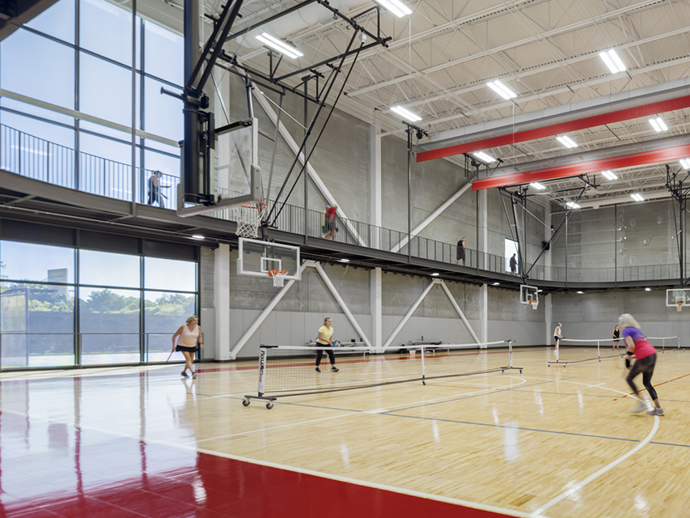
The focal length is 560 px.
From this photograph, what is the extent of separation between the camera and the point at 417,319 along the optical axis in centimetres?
3321

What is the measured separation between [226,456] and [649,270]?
45.2 m

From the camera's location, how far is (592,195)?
42777 mm

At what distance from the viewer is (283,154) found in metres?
25.1

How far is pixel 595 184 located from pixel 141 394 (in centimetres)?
3538

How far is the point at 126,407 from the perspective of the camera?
10051mm

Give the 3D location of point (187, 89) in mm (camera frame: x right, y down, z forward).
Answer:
(-2398, -2582, 8546)

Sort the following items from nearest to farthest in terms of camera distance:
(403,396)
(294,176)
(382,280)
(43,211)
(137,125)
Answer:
(403,396) < (43,211) < (137,125) < (294,176) < (382,280)

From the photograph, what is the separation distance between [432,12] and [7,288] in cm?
1720

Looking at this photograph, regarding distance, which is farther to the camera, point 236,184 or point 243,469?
point 236,184

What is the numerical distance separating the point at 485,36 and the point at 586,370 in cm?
1304

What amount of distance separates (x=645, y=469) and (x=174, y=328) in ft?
63.7

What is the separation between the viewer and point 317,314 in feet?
88.4

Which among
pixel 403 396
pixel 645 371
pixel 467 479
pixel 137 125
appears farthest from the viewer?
pixel 137 125

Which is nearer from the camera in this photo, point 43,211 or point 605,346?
point 43,211

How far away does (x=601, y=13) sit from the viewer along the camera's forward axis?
19677mm

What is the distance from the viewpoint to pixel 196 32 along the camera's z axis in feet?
30.4

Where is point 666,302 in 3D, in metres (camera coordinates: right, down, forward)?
(23.76, 3.19, 40.72)

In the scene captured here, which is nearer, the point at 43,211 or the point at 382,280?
the point at 43,211

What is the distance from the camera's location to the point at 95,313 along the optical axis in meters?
20.2

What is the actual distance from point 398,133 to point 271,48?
44.7 ft

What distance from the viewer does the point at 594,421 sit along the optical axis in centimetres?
859

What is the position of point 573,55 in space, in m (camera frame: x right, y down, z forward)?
(9.28, -8.27, 22.50)
